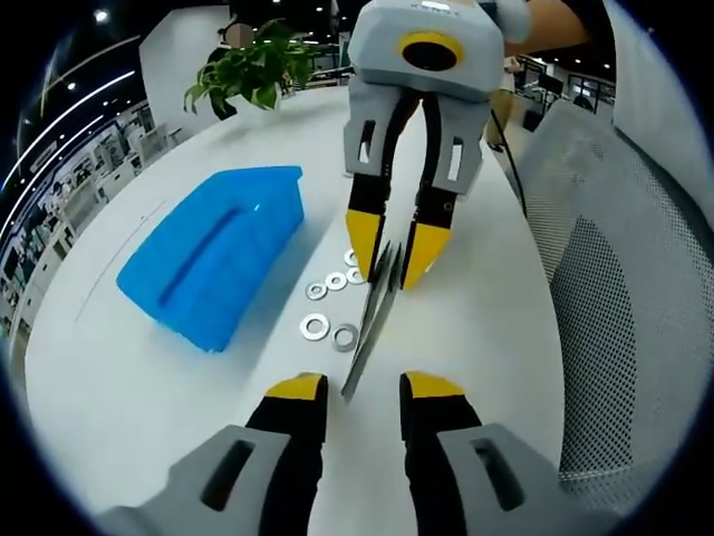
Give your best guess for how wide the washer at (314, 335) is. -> 1.9 cm.
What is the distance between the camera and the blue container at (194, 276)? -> 17.9 cm.
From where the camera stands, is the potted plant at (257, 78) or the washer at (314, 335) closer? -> The washer.
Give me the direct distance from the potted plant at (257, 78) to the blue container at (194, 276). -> 55.1 cm.
